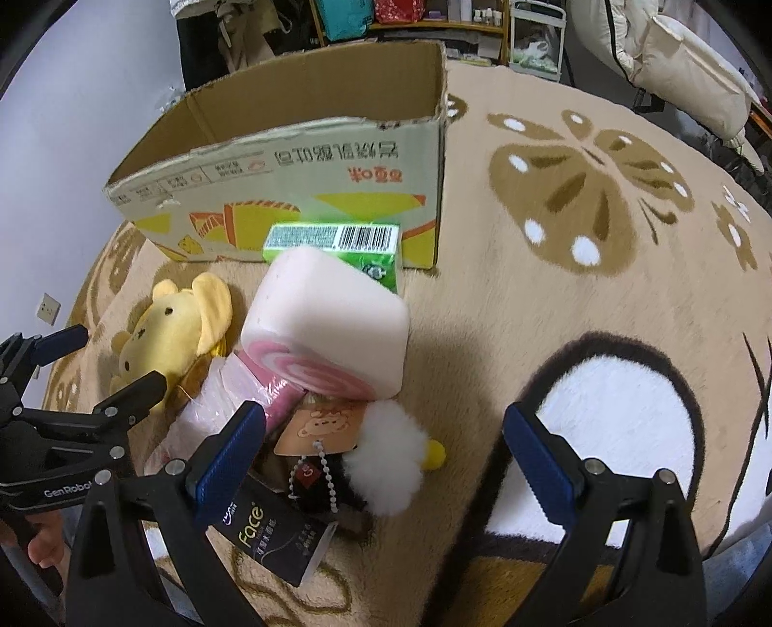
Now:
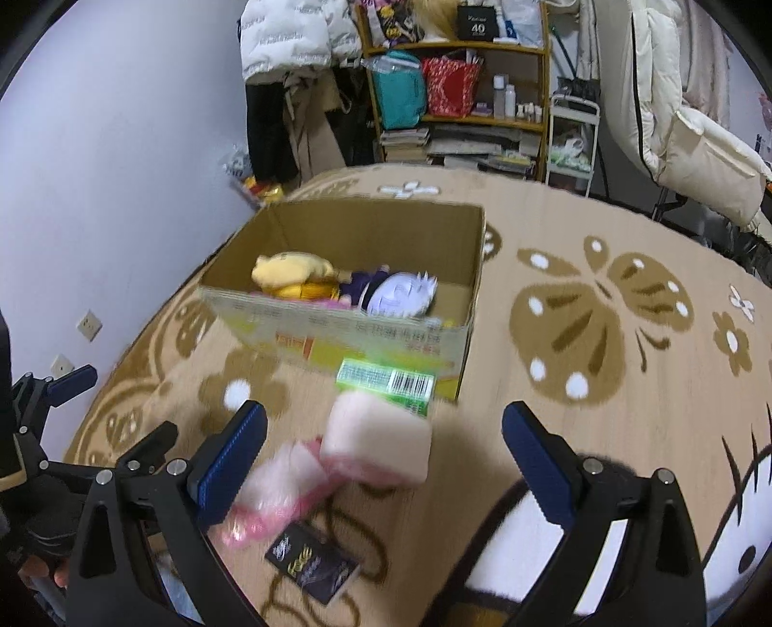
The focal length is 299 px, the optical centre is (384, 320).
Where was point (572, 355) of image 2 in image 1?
[572, 217]
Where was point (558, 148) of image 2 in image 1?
[520, 50]
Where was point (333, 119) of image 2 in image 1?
[273, 41]
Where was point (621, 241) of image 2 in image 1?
[603, 120]
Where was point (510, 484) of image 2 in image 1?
[527, 380]
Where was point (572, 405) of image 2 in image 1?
[584, 272]
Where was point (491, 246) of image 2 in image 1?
[455, 111]
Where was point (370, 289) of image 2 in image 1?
hidden
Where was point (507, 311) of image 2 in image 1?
[485, 167]
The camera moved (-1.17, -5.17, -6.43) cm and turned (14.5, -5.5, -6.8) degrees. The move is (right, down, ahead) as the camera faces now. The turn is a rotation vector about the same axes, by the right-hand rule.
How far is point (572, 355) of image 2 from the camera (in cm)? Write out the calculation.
In image 1: (572, 217)
Lens distortion: too large to triangulate
Depth by eye ≈ 26.3 cm
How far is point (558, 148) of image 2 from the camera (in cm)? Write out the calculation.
In image 1: (520, 50)
Lens distortion: too large to triangulate
Depth by eye ≈ 85.6 cm
